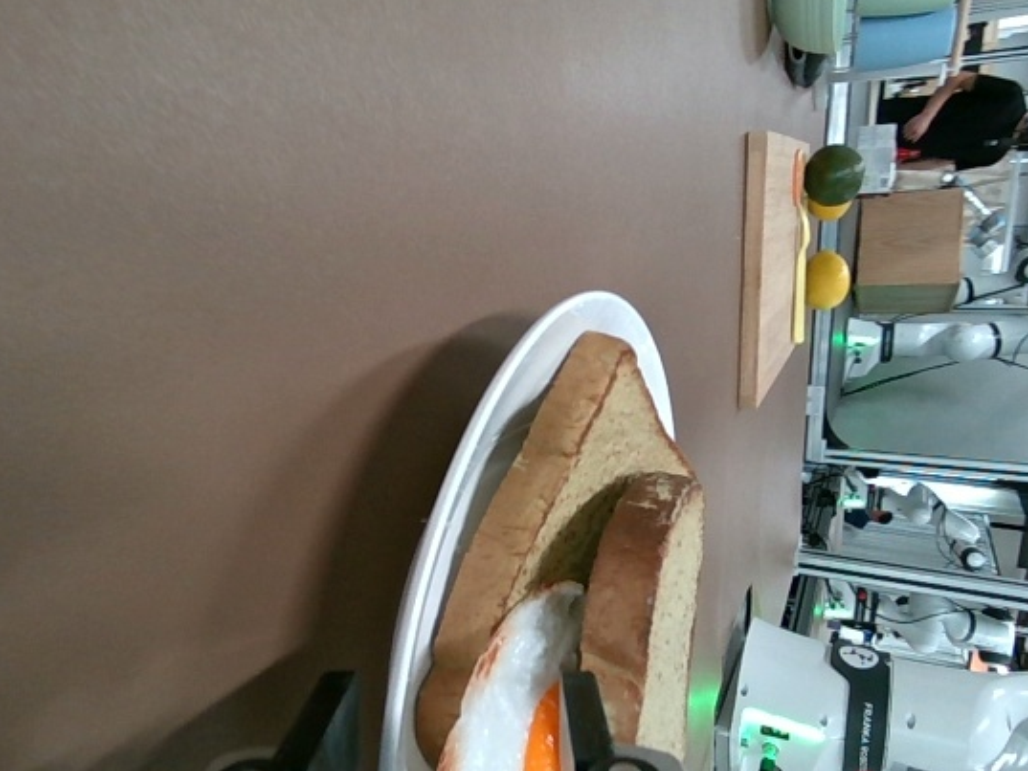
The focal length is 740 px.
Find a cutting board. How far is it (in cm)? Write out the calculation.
Location: (770, 220)
Endpoints: (768, 388), (778, 134)
Apparent size = √((778 − 768)² + (388 − 134)²) = 254 px
Actual size ≈ 23.9 cm
Depth = focal length × actual size / apparent size = 740 × 23.9 / 254 = 69.6 cm
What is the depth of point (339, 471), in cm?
17.5
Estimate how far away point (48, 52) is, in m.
0.108
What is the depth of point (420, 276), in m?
0.199
